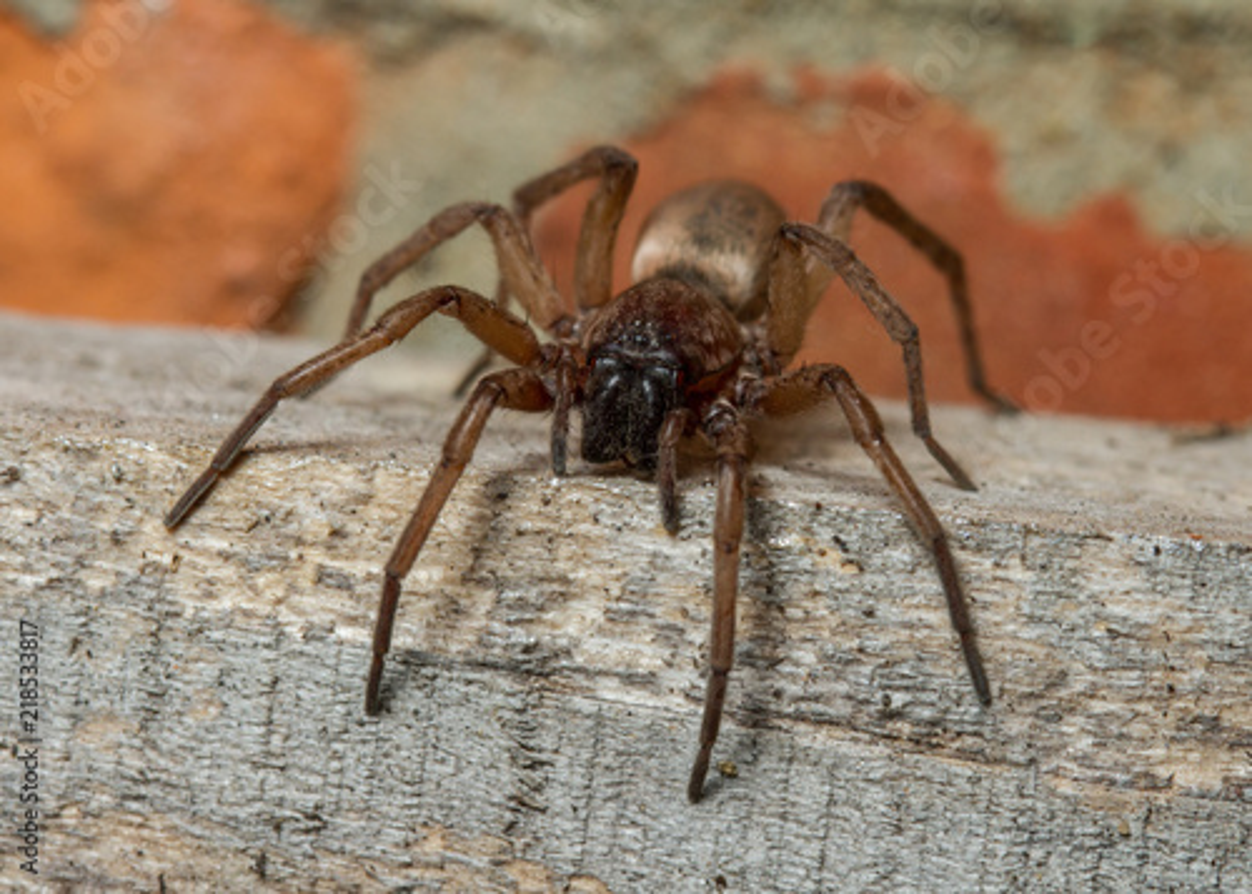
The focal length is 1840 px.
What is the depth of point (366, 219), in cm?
5.9
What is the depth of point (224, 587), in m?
0.04
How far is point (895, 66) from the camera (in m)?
0.06
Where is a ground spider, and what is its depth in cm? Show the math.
Position in the image: (654, 359)
Endpoints: (256, 404), (977, 351)
Span in the image = √((977 - 256)² + (404 - 351)²) = 723 px
True span ≈ 1.8 cm
Depth = focal length · true span / span in the image = 1840 · 1.8 / 723 = 4.6 cm
